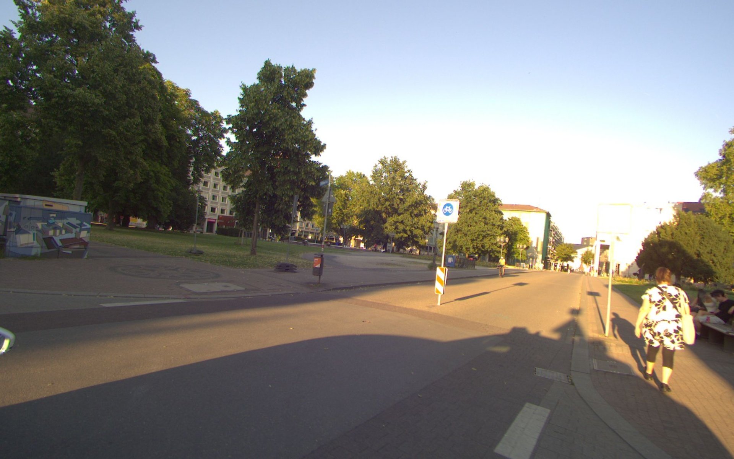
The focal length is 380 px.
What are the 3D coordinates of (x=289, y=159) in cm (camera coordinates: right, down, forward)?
(-399, -391, 1911)

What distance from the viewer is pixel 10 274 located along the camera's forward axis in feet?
27.5

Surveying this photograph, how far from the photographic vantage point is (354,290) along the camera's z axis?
13.6 metres

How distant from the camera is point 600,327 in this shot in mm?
10186

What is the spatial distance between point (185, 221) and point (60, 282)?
1988 inches

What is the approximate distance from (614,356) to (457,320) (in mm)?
3248

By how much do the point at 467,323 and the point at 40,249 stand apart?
11999 millimetres

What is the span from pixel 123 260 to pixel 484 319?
1219cm

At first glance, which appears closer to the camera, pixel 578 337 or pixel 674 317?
pixel 674 317

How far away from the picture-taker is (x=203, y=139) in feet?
160

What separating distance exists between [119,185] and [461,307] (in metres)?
27.5

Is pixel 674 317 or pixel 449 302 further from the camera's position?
pixel 449 302

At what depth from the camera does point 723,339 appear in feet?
28.8

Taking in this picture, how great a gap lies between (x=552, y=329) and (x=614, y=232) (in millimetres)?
2739

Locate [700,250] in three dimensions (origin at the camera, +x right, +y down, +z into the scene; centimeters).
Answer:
(6006, 189, 6830)

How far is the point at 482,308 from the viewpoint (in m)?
11.8

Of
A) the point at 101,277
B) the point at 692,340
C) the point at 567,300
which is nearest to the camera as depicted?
the point at 692,340

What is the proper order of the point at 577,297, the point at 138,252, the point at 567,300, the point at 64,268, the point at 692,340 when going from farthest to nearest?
the point at 577,297, the point at 567,300, the point at 138,252, the point at 64,268, the point at 692,340

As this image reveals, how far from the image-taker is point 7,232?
10470mm

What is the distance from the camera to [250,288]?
34.8ft

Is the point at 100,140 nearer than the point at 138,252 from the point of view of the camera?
No

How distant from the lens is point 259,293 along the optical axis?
10.1 meters

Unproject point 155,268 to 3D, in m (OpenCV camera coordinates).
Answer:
(-6.72, 0.88, 11.91)
